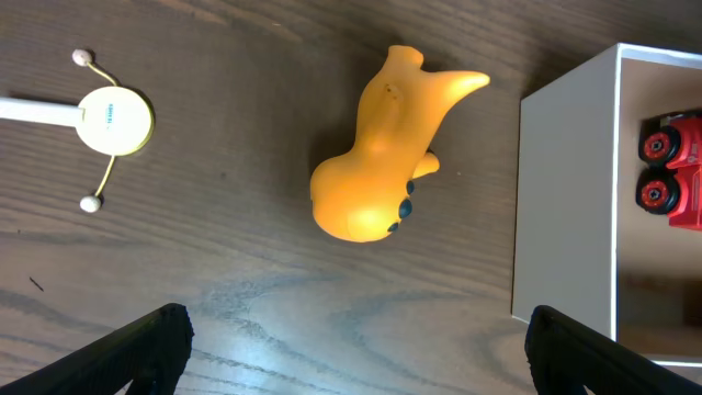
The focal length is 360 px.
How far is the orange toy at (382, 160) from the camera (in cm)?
24.1
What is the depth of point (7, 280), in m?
0.248
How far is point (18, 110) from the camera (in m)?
0.248
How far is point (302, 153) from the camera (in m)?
0.282
